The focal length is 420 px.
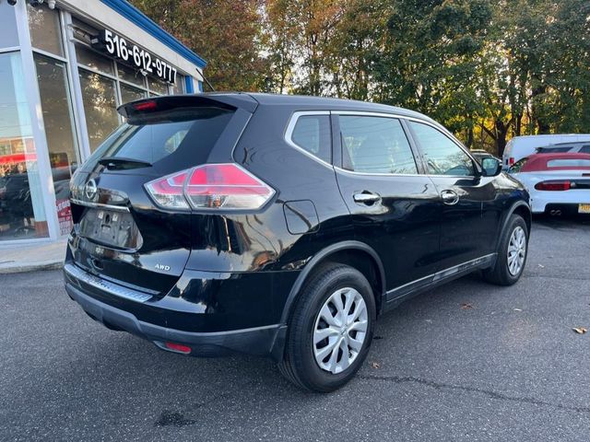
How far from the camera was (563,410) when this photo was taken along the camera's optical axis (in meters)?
2.38

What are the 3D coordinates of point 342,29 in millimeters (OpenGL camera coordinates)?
(2228, 8976, -19891)

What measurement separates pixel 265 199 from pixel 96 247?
44.3 inches

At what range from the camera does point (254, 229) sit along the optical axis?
2.12 metres

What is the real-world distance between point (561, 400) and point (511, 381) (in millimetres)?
281

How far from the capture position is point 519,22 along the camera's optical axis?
17.0m

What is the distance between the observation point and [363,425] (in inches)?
90.7

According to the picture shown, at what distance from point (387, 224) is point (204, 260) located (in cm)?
130

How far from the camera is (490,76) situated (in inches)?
704

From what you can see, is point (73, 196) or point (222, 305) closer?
point (222, 305)

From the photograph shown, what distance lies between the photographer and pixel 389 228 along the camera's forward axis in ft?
9.29

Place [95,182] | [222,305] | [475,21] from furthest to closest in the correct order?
[475,21] > [95,182] > [222,305]

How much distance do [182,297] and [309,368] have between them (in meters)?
0.85

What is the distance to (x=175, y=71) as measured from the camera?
1246 cm

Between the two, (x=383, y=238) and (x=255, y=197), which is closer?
(x=255, y=197)

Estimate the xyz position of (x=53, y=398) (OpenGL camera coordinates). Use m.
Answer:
(-1.50, -1.10, -2.63)

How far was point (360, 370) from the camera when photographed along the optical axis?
2.89 metres

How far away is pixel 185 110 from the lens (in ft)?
8.09

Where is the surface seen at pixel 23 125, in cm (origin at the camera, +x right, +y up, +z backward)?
(-469, 165, -733)

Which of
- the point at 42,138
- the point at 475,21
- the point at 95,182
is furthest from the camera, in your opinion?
the point at 475,21

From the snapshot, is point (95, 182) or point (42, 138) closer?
point (95, 182)

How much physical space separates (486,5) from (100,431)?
18.4m

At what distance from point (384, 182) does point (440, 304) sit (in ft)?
5.85
